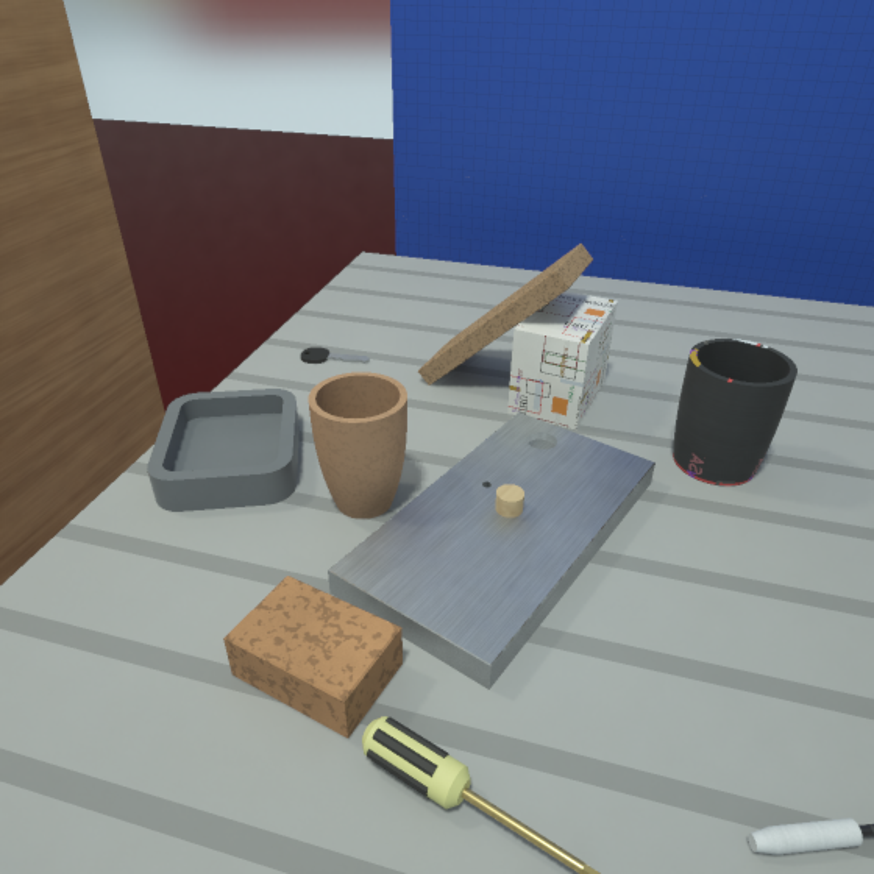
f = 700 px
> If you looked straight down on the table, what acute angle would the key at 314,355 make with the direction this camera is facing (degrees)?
81
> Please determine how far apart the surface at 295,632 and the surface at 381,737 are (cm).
5
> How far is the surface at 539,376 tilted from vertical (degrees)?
0
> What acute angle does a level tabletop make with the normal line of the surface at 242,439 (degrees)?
90
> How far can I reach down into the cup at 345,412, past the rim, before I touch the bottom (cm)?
6
